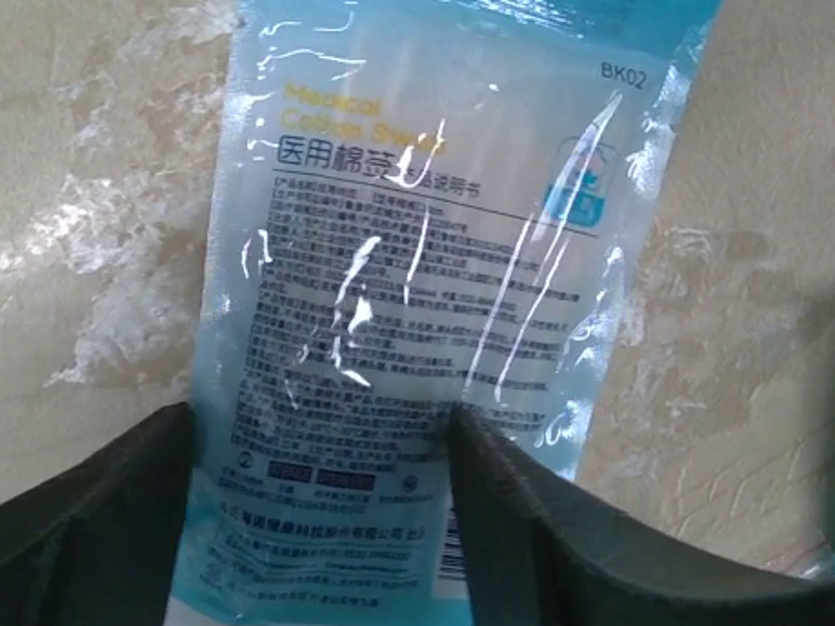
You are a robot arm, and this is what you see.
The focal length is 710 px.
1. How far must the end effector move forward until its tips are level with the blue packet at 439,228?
Along the gripper's pointing direction, the blue packet at 439,228 lies ahead of the fingertips by 2.3 cm.
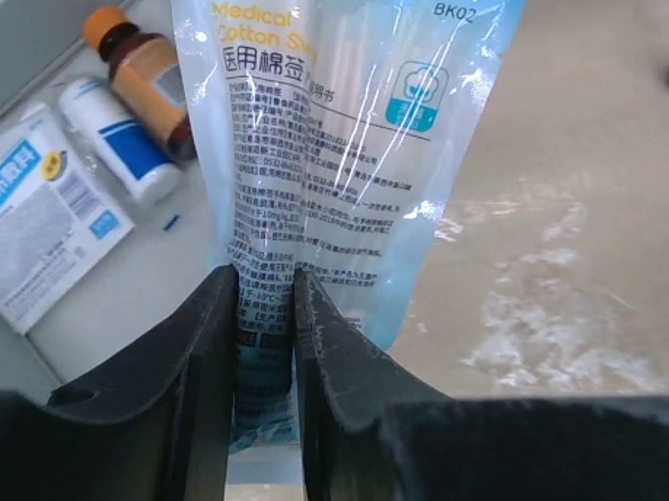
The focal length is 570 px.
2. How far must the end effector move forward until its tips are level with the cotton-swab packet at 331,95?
Along the gripper's pointing direction, the cotton-swab packet at 331,95 lies ahead of the fingertips by 3.0 cm.
